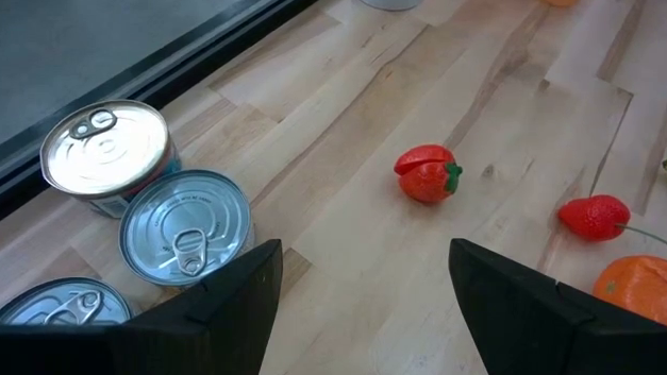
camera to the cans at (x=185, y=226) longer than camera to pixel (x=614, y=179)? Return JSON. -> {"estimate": false}
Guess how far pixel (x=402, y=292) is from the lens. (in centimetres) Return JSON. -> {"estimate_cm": 24.7}
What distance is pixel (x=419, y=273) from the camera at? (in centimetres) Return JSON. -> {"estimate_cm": 25.5}
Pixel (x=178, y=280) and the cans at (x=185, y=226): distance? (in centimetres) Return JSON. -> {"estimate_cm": 3.7}
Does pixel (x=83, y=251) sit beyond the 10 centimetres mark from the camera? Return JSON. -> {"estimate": true}
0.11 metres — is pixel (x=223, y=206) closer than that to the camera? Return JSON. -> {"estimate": false}
